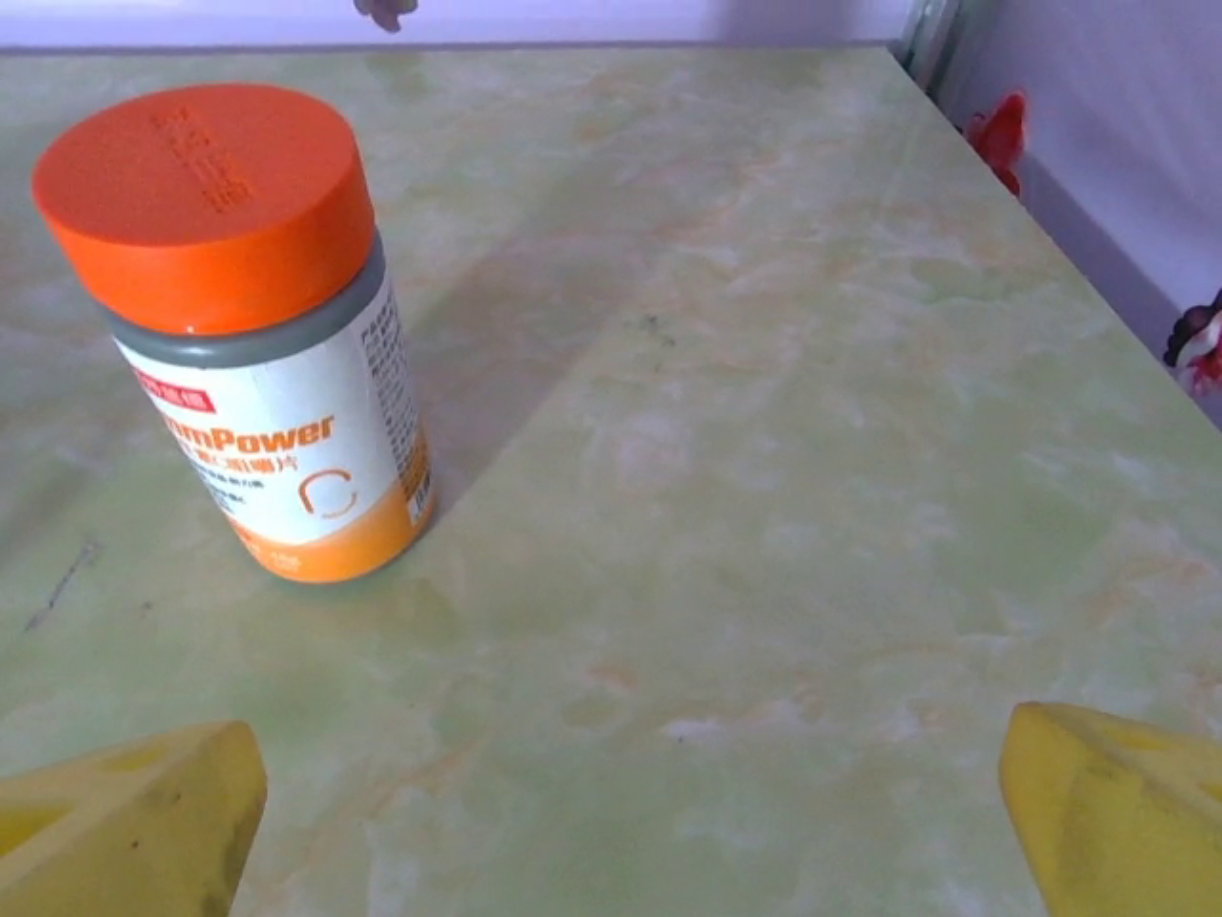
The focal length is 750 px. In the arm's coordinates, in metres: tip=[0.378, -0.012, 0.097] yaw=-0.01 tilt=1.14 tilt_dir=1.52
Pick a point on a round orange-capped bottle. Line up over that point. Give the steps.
Round orange-capped bottle: pixel (249, 344)
Spot straight below the gripper: (603, 887)
Gap right in the image ~ -0.066 m
Gap up in the image ~ 0.066 m
Image right, in the arm's axes = (cos(yaw), sin(yaw)) = (cos(-0.01), sin(-0.01)) = (1.000, -0.010)
Image up, in the arm's axes = (-sin(yaw), cos(yaw)) = (0.010, 1.000)
Move = gap right * image right + gap up * image up = -0.066 * (1.000, -0.010) + 0.066 * (0.010, 1.000) = (-0.065, 0.067) m
New position = tip + move = (0.378, -0.012) + (-0.065, 0.067) = (0.313, 0.055) m
Length of the move = sqrt((-0.065)**2 + 0.067**2) = 0.093 m
Lined up to begin with (within 0.02 m)? 0.093 >= 0.02, so no
